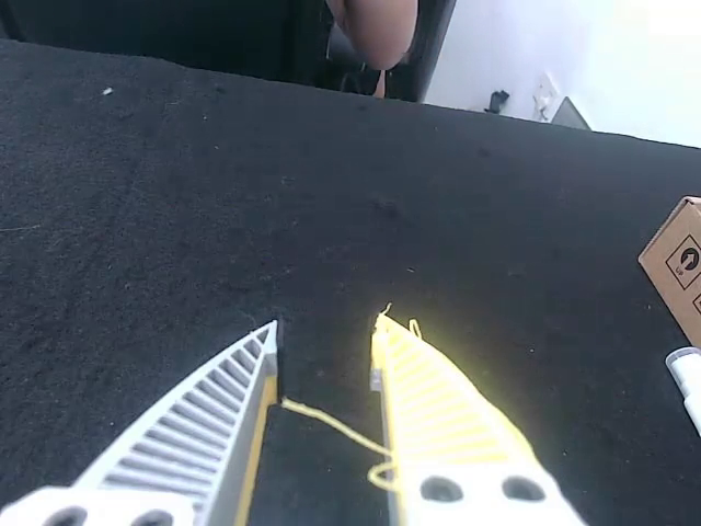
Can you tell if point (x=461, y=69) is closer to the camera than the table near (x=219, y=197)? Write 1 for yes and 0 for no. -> 0
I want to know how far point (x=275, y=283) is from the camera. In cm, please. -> 26.1 cm
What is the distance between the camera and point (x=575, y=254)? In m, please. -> 0.320 m
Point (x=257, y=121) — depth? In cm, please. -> 36.4 cm
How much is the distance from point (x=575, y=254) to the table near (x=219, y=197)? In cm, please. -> 22.7 cm
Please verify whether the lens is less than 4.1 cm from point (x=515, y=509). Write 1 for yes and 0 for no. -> 0
